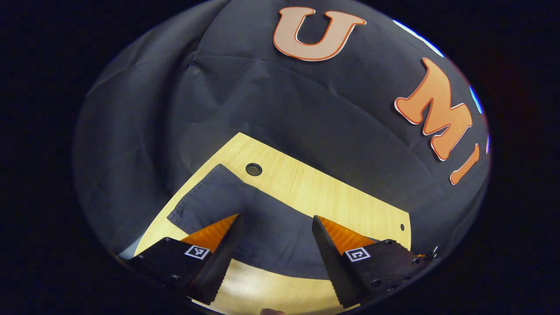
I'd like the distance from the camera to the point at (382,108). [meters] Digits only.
0.309
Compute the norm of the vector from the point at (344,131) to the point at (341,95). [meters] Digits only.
0.139
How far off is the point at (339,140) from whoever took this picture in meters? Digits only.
0.453
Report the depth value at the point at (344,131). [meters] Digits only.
0.424
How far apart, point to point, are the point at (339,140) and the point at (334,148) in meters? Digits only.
0.040
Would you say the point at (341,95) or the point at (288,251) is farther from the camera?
point at (341,95)
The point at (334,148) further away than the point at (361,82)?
Yep
